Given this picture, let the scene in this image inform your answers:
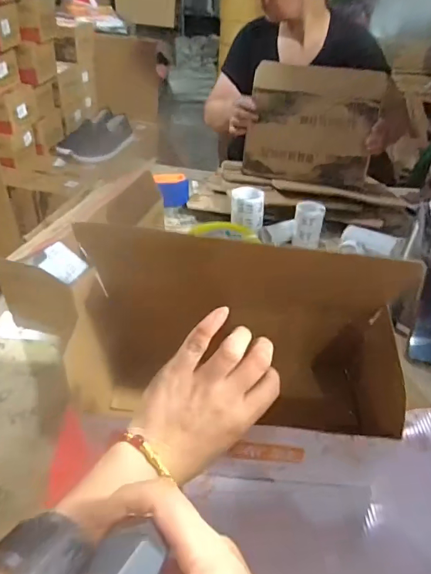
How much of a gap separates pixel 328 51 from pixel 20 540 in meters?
1.529

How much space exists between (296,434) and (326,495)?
90 mm

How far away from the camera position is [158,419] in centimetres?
29.9

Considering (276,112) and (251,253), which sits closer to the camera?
(251,253)

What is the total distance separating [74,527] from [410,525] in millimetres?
335

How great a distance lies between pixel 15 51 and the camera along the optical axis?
127.8cm

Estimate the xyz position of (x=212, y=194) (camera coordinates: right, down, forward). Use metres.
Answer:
(-0.007, -0.235, 1.098)

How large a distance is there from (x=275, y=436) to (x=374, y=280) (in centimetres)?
19.2

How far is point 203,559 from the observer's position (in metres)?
0.203

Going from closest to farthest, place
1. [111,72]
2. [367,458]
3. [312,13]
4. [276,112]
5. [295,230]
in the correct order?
[367,458] → [295,230] → [276,112] → [312,13] → [111,72]

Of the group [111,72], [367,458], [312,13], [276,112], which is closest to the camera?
[367,458]

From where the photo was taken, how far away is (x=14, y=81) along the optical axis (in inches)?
50.83

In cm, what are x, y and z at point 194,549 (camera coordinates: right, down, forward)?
(-1.0, 12.5, 20.6)

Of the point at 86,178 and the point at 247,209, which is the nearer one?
the point at 247,209

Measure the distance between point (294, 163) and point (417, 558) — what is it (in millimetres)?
900

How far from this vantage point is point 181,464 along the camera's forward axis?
0.964ft

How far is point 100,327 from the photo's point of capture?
45.7 cm

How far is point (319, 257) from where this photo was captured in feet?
1.569

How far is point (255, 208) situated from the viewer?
861mm

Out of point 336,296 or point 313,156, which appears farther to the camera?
point 313,156

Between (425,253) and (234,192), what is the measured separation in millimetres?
392

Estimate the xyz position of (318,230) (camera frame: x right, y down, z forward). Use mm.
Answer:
(200, -110, 838)

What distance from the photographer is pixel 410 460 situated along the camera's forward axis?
0.450 metres
